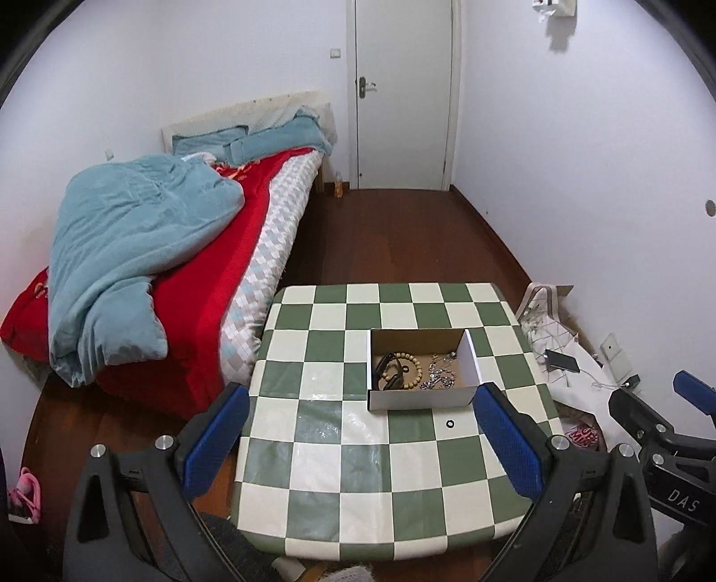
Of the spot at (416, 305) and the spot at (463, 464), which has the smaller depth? spot at (463, 464)
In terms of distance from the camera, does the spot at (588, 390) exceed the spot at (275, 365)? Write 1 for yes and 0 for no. 1
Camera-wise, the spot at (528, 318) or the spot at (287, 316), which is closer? spot at (287, 316)
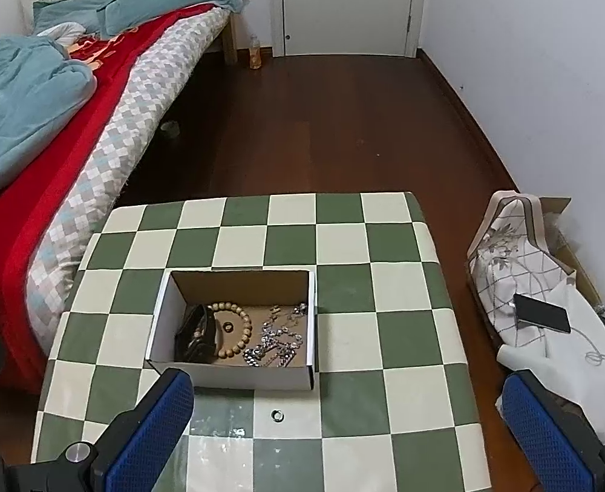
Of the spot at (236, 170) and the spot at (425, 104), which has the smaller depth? spot at (236, 170)
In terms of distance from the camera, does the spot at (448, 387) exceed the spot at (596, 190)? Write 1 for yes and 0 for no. 0
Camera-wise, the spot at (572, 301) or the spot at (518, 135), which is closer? spot at (572, 301)
